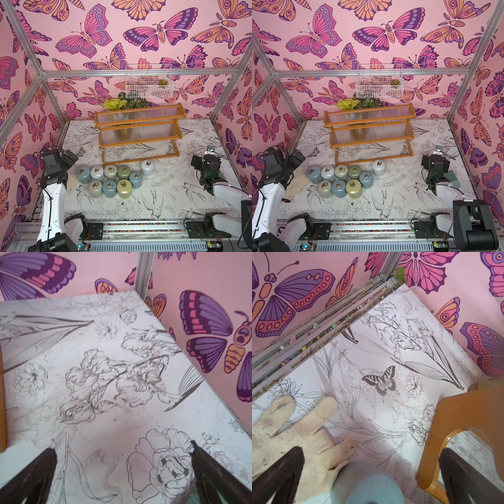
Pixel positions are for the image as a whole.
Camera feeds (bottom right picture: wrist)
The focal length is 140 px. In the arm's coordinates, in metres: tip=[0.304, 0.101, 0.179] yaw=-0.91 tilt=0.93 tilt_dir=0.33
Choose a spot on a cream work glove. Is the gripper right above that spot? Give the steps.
Cream work glove: at (275, 437)
Spot straight below the gripper: (333, 445)
Gap right in the image ~ -0.084 m
Gap up in the image ~ 0.011 m
Image right, in the arm's axes = (cos(yaw), sin(yaw)) = (cos(-0.91), sin(-0.91)) = (0.614, -0.790)
Image up, in the arm's axes = (-sin(yaw), cos(yaw)) = (0.790, 0.614)
Move = gap right * image right + gap up * image up = -0.084 * (0.614, -0.790) + 0.011 * (0.790, 0.614) = (-0.043, 0.073) m
Goal = tip + move = (0.304, 0.101) + (-0.043, 0.073) = (0.261, 0.174) m
Distance to move = sqrt((-0.043)**2 + 0.073**2) = 0.085 m
Lined up (within 0.02 m)? 0.085 >= 0.02, so no
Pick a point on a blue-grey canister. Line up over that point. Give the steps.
Blue-grey canister: at (372, 487)
Spot straight below the gripper: (333, 445)
Gap right in the image ~ 0.033 m
Gap up in the image ~ -0.039 m
Image right, in the arm's axes = (cos(yaw), sin(yaw)) = (cos(-0.91), sin(-0.91)) = (0.614, -0.790)
Image up, in the arm's axes = (-sin(yaw), cos(yaw)) = (0.790, 0.614)
Move = gap right * image right + gap up * image up = 0.033 * (0.614, -0.790) + (-0.039) * (0.790, 0.614) = (-0.011, -0.050) m
Goal = tip + move = (0.304, 0.101) + (-0.011, -0.050) = (0.293, 0.051) m
Distance to move = sqrt((-0.011)**2 + (-0.050)**2) = 0.051 m
Lined up before moving (within 0.02 m)? 0.051 >= 0.02, so no
